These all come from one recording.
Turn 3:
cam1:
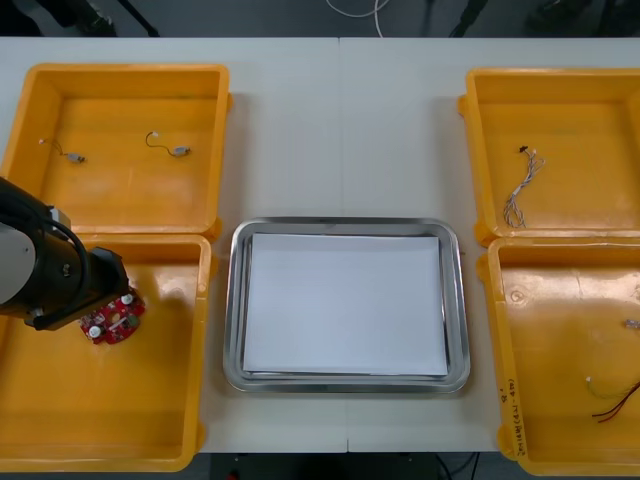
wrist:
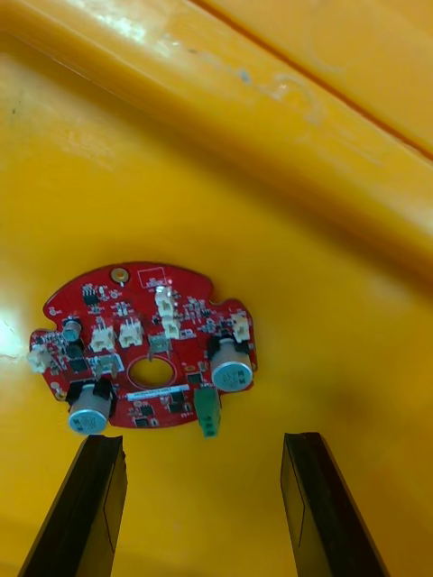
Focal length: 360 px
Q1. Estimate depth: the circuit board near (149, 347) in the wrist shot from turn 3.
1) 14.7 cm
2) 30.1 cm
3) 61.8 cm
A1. 1)

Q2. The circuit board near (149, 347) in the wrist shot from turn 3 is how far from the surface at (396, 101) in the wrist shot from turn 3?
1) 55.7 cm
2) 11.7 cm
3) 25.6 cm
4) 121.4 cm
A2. 2)

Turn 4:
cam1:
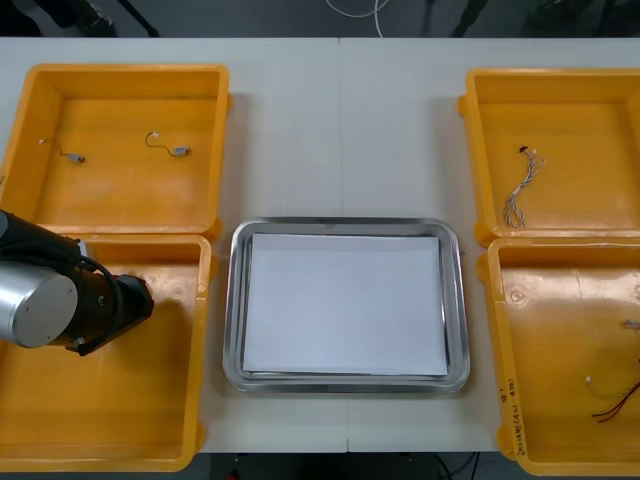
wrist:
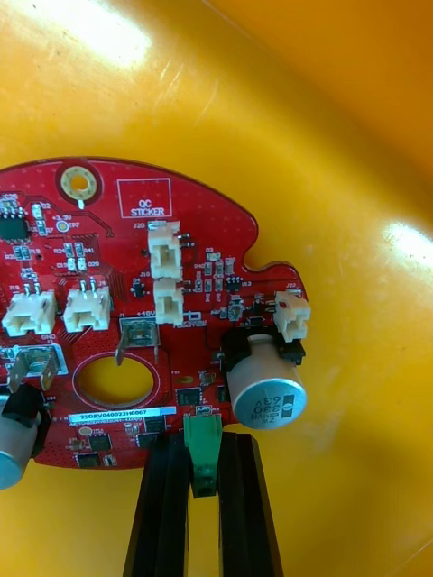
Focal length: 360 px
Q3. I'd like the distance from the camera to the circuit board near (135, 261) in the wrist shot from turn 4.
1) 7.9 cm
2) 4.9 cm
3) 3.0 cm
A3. 1)

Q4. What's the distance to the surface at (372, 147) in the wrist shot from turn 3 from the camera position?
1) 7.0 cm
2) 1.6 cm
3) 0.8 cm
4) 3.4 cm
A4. 1)

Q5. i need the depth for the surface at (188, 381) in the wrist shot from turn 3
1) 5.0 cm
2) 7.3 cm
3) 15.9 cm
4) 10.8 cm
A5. 3)

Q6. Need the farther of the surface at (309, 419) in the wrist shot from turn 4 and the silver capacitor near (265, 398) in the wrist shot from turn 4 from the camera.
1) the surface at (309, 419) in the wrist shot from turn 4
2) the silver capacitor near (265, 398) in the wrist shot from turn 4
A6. 1)

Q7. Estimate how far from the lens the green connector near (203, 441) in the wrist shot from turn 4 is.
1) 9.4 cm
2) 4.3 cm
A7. 1)

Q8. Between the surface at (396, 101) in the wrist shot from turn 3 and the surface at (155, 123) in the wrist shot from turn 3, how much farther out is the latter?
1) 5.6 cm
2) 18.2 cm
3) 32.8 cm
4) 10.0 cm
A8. 1)

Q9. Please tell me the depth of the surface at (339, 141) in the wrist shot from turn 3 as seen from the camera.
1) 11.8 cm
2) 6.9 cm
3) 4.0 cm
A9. 2)

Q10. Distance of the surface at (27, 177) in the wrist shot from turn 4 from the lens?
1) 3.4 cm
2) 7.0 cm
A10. 2)

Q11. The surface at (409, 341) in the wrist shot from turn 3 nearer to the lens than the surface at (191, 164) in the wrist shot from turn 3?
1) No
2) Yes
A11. 1)

